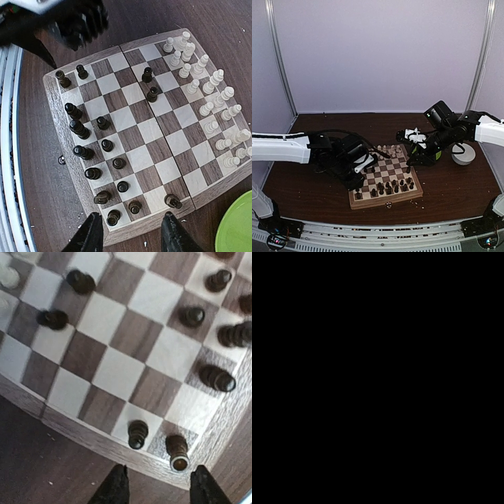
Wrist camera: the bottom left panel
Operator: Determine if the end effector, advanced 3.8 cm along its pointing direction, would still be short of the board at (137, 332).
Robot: Yes
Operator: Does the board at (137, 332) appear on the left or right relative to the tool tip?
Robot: left
